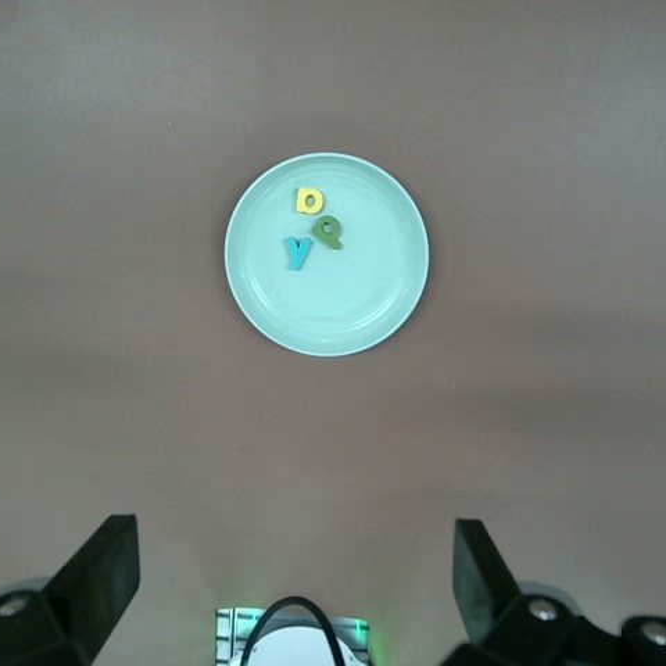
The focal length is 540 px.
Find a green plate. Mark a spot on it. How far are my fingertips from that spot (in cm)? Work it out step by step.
Where the fingertips would meet: at (301, 530), depth ≈ 16.4 cm
Green plate: at (347, 312), depth ≈ 56.1 cm
Forward = object depth - fingertip depth = 56.1 - 16.4 = 39.7 cm
Right of the fingertips ≈ 2.2 cm
Down from the fingertips ≈ -8.3 cm
Straight-line distance = √(forward² + right² + down²) = √(39.7² + 2.2² + (-8.3)²) = 40.6 cm
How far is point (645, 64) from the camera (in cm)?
48.9
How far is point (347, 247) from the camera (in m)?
0.54
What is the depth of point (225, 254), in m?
0.52
